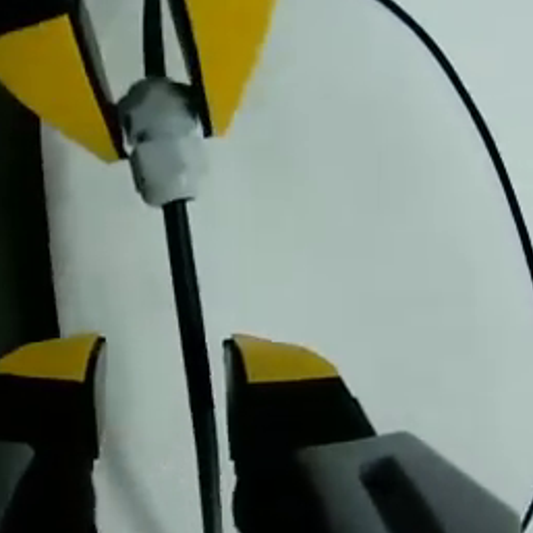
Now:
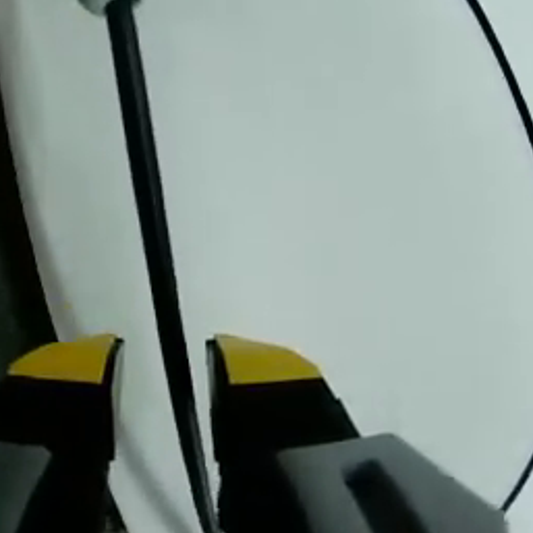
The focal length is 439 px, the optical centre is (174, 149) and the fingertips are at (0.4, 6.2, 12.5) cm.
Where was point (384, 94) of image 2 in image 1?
[392, 223]
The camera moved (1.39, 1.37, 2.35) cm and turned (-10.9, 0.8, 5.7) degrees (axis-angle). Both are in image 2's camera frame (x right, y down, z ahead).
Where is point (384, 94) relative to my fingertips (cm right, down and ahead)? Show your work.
In image 1: (392, 223)
Lens distortion: too large to triangulate
Estimated depth ≈ 21.3 cm
Right of the camera ≈ 11.2 cm
Down from the camera ≈ -2.9 cm
Offset = (right, down, depth) - fingertips = (11.2, -2.9, 21.3) - (0.4, 6.2, 12.5) = (10.8, -9.1, 8.8) cm
Between the fingers? no
